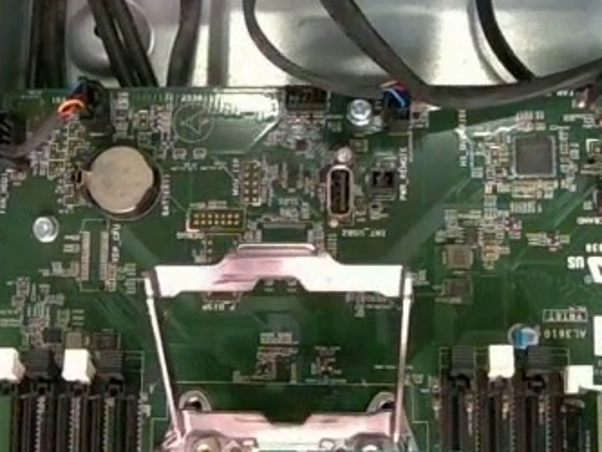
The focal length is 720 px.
distance from camera to pixel (418,150) (inches): 8.5
estimated depth of pixel (203,197) (inches): 8.5
camera range to pixel (263,324) (inches): 8.2
